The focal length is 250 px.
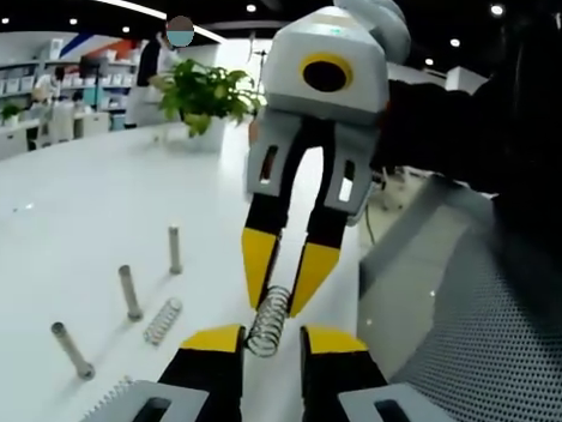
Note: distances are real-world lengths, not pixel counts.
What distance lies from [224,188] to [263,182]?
404 millimetres

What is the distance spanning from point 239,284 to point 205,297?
4.3 centimetres

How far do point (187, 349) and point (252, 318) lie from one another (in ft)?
0.53

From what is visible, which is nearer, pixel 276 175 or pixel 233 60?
pixel 276 175

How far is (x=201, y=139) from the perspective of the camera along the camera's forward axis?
2.652 feet

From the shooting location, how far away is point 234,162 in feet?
2.52

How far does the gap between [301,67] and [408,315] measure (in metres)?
0.24

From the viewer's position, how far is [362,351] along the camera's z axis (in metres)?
0.08

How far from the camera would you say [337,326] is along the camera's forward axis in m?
0.24

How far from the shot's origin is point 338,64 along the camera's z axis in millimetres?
110

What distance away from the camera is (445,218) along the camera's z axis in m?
0.25

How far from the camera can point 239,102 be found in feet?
2.61

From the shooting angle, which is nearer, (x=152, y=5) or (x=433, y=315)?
(x=433, y=315)

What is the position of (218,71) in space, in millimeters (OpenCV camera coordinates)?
(-202, -452, 717)

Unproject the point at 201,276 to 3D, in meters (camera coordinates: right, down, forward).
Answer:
(-0.090, 0.075, 0.274)

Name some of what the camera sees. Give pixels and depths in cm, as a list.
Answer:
- metal pins [128, 291]: 18.1 cm

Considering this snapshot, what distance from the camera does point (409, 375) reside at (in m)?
0.16

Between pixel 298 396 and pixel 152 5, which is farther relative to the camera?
pixel 152 5
